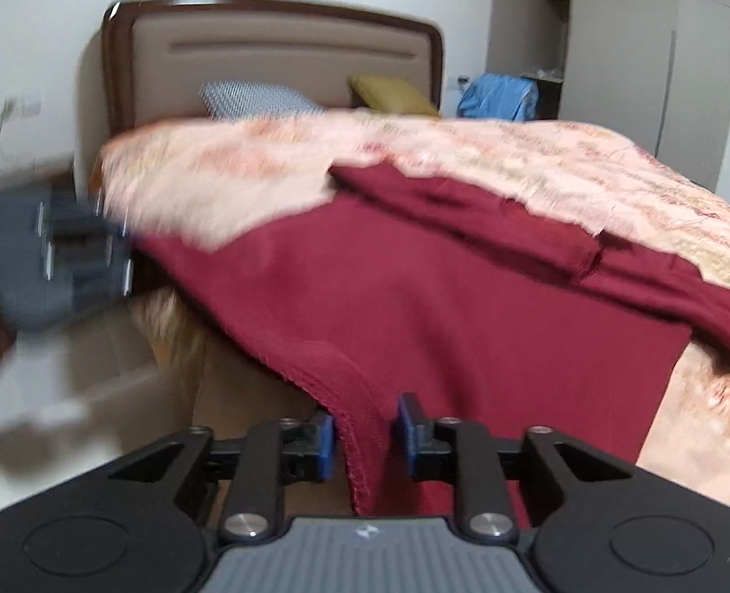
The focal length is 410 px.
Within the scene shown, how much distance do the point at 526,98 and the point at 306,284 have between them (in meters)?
2.823

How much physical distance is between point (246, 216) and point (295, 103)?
1116 mm

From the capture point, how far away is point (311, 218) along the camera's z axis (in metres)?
0.425

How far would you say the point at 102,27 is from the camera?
3.785 feet

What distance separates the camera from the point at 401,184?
0.525 metres

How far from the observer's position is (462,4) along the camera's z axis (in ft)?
7.628

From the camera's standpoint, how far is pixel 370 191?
1.636ft

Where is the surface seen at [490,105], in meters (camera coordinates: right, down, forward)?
(0.874, -1.341, 2.609)

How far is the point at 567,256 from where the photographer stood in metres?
0.383

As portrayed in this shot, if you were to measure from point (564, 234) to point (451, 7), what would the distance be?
266.0cm

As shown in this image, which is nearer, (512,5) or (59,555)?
(59,555)

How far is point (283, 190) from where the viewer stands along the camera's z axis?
0.517 m

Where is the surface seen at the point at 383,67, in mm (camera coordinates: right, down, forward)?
(97, -1218, 1975)

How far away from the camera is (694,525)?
4.4 cm

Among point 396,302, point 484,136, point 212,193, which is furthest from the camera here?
point 484,136

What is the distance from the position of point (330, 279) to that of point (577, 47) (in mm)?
3238

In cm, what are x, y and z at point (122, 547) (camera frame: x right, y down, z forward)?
(-3.5, 3.6, 4.5)

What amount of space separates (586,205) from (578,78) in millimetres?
2678

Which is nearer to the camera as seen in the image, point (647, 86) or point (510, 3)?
point (647, 86)

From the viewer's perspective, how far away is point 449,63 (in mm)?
2521

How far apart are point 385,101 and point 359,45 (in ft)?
1.233

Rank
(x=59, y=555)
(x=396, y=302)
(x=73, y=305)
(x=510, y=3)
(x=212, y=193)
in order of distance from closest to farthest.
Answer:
(x=59, y=555), (x=73, y=305), (x=396, y=302), (x=212, y=193), (x=510, y=3)

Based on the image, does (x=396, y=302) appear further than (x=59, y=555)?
Yes
